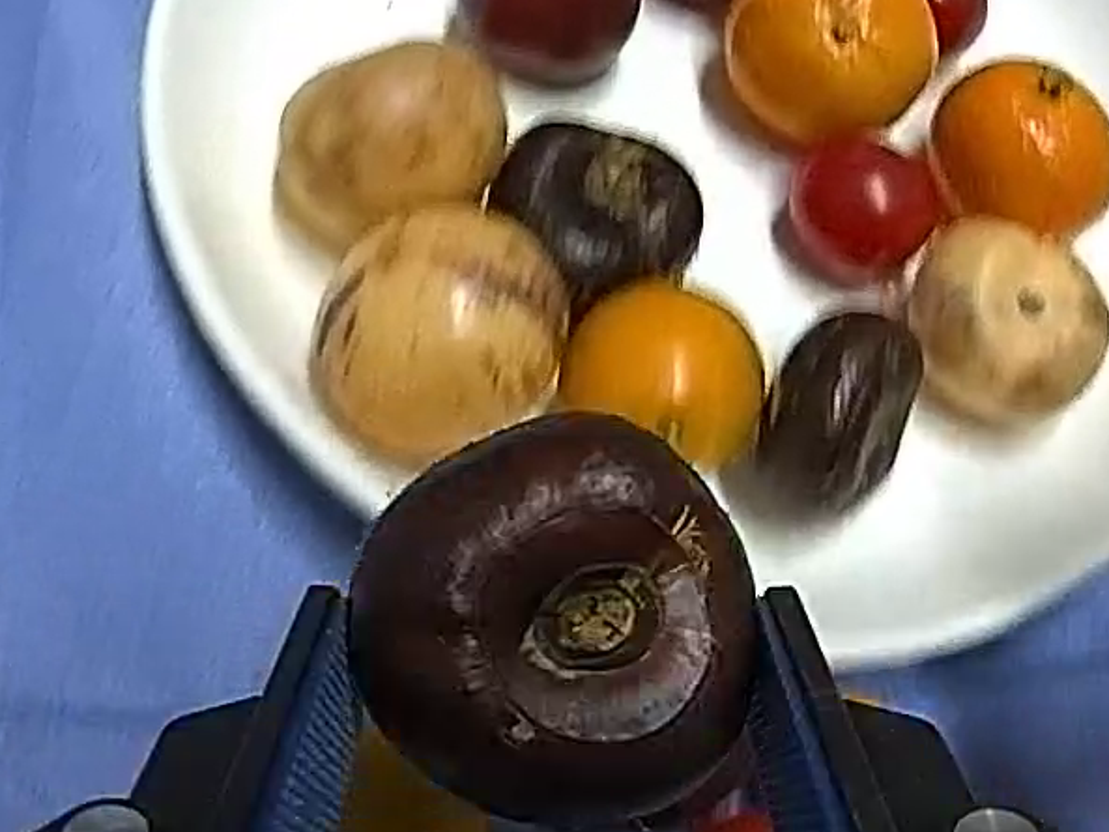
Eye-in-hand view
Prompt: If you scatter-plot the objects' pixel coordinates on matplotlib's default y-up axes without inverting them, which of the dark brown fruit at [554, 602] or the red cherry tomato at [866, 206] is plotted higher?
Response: the dark brown fruit

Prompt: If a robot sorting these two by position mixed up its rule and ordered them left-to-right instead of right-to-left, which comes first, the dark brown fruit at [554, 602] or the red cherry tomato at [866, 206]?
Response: the dark brown fruit

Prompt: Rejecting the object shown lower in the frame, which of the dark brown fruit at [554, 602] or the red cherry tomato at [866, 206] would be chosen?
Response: the red cherry tomato

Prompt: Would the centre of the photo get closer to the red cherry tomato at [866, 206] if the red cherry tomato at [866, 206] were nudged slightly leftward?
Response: yes

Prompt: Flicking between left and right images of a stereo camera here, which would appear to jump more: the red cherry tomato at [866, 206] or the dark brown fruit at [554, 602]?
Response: the dark brown fruit

